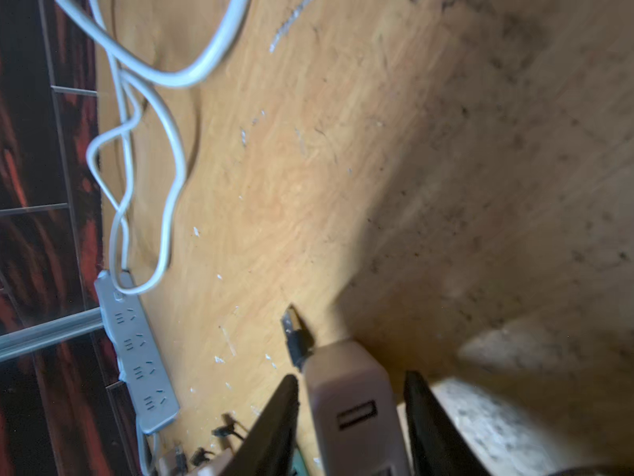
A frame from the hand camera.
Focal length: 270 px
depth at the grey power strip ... 401 mm.
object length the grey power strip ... 242 mm.
